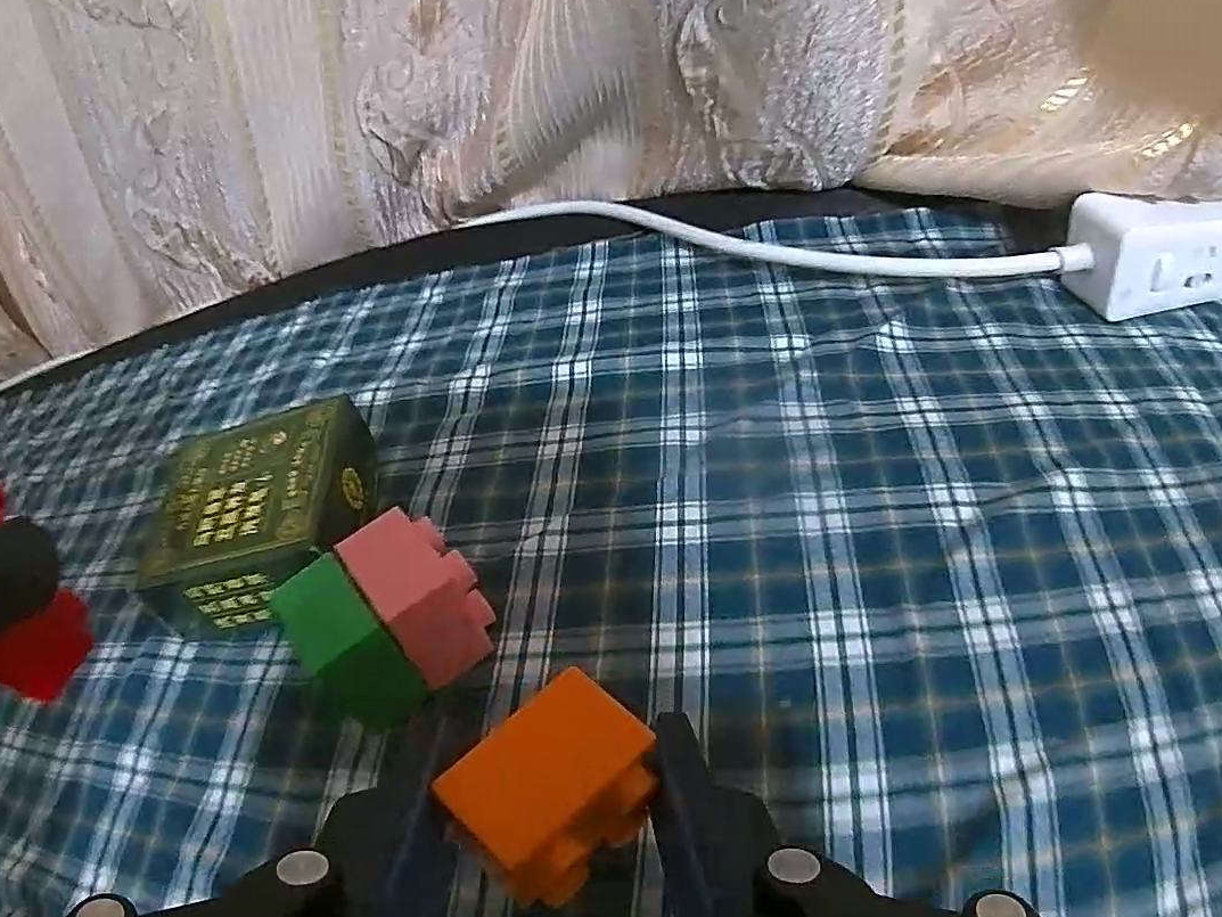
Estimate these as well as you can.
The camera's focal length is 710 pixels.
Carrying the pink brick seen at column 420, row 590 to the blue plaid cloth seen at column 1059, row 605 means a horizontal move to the right in the frame.
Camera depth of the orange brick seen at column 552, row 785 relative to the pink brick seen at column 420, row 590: closer.
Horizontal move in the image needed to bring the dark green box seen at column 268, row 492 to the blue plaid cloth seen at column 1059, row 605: right.
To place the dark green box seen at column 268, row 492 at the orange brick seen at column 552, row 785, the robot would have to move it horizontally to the right in the image.
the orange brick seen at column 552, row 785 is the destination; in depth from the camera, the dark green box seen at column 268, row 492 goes closer
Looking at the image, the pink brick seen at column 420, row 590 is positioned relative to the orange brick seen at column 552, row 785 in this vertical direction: up.
